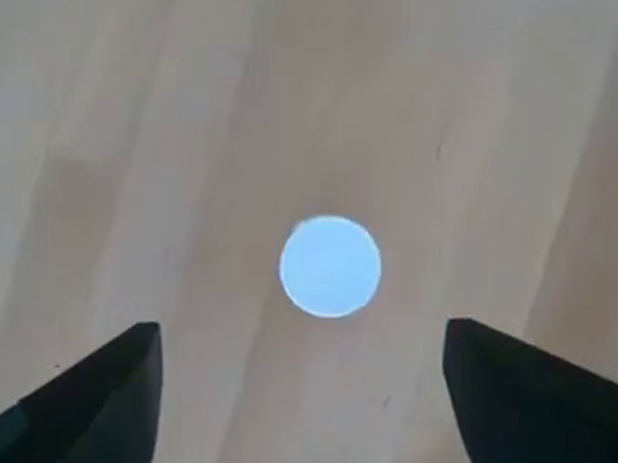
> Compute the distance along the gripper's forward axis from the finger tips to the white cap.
16.1 centimeters.
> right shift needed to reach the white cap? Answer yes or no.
Yes.
